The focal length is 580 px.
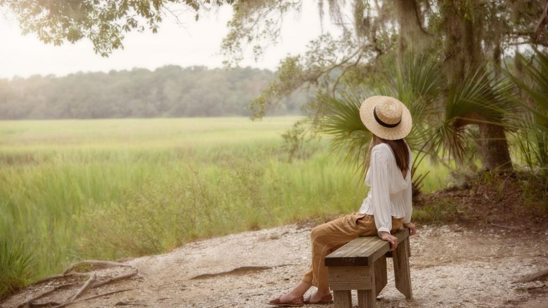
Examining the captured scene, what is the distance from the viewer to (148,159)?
15969 mm

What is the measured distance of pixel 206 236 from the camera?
8.59 m

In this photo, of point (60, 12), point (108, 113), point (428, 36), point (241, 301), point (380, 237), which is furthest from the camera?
point (108, 113)

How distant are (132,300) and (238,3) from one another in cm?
393

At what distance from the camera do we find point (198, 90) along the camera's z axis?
37031 millimetres

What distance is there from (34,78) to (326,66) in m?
21.4

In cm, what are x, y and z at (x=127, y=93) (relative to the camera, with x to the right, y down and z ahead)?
(-844, -346, 3353)

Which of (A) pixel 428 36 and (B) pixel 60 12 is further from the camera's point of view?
(A) pixel 428 36

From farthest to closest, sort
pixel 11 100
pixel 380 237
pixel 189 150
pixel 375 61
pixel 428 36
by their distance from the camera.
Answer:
pixel 11 100, pixel 189 150, pixel 375 61, pixel 428 36, pixel 380 237

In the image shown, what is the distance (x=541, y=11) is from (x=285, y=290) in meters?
5.97

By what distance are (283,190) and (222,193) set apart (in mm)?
1581

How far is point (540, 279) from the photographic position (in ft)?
15.0

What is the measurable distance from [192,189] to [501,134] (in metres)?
4.51

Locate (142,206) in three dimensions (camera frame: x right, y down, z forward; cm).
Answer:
(-199, 79, 879)

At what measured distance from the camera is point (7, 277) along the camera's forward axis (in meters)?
6.09

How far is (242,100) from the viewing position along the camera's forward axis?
35.9 m

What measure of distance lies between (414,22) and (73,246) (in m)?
6.04

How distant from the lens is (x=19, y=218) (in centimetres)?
1009

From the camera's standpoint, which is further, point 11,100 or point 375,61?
point 11,100

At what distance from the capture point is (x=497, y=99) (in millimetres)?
6668

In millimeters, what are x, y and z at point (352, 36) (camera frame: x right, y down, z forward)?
(1398, -2094, 10422)

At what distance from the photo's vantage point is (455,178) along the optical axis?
28.4 feet

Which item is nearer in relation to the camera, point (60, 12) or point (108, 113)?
point (60, 12)
